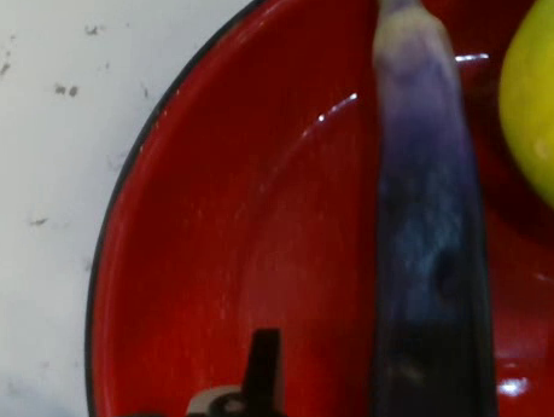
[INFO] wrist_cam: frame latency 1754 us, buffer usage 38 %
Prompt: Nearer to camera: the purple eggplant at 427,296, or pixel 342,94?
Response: purple eggplant at 427,296

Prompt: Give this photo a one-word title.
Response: Produce

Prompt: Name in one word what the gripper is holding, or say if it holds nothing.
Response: Nothing

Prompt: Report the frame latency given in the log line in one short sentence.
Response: The frame latency is 1754 us.

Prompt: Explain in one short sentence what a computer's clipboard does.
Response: It temporarily stores copied or cut content so it can be pasted elsewhere.

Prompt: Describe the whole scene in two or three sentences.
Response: A shiny red dish with a dark rim sits on a white, speckled surface. A long dark purple eggplant lies in it, with part of a rounded yellow-green item at the right edge. A dark piece, probably part of the gripper, pokes in at the bottom.

